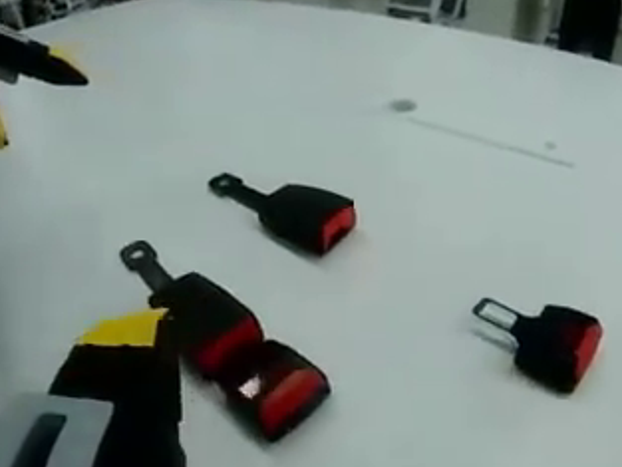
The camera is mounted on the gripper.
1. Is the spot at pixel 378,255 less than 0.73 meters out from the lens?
Yes.
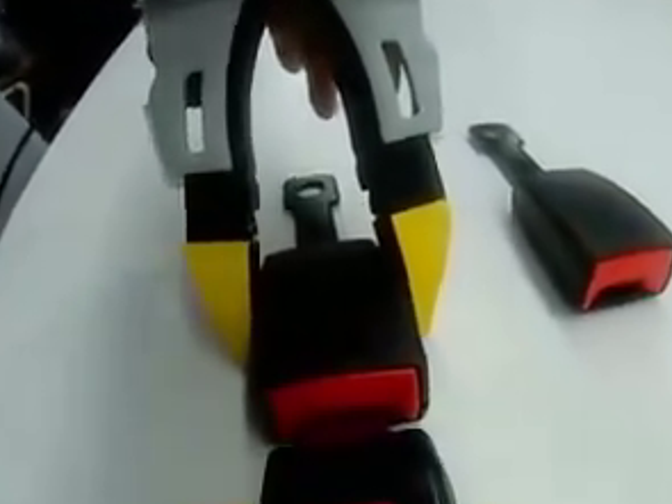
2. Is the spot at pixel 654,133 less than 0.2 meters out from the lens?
No.
